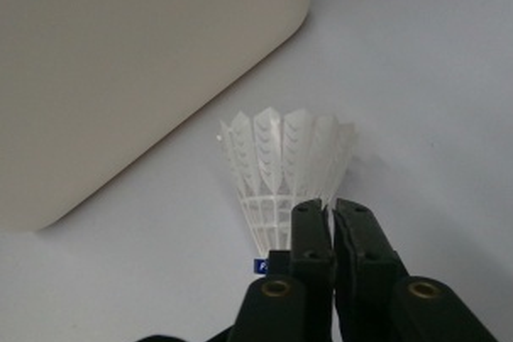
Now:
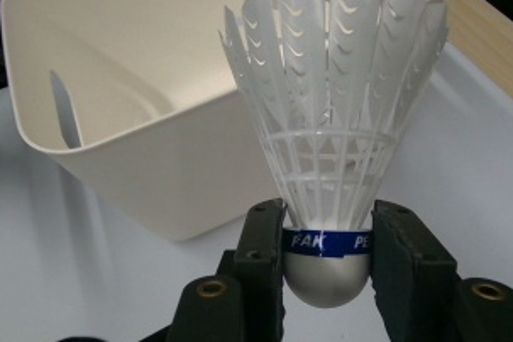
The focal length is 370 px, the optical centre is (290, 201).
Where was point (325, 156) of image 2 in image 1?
moved
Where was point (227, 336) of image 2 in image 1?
on the gripper
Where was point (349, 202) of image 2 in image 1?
moved
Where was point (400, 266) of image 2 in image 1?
on the gripper
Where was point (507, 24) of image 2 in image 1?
out of view
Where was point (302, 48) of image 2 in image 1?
moved
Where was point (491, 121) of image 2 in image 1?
out of view
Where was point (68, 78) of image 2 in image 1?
out of view
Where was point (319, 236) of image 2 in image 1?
moved
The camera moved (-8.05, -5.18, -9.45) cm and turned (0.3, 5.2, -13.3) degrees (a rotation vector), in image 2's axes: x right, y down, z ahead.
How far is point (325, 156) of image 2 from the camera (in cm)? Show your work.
Same point in image 1: it moved, so can't triangulate
Depth ≈ 8.6 cm
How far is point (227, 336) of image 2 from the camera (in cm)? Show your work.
Same point in image 1: it moves with the camera, so can't triangulate
Depth ≈ 5.6 cm
